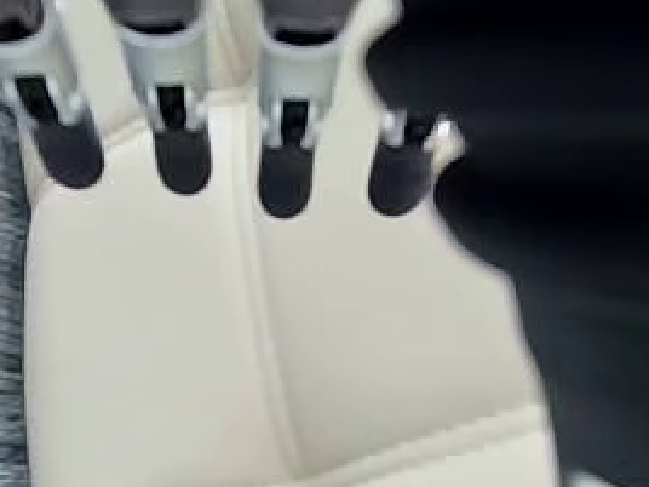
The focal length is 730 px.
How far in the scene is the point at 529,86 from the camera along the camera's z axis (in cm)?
5.3

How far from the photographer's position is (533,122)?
54 millimetres

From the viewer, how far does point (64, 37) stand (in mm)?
127

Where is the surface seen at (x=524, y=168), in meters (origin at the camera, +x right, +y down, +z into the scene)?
(0.015, -0.005, 0.056)

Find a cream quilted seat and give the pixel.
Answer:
[202, 444]

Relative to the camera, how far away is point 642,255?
0.170ft

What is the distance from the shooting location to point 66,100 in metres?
0.144

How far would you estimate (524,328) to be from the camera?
67 mm

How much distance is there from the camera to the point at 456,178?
2.50 inches

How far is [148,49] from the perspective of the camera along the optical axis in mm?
134
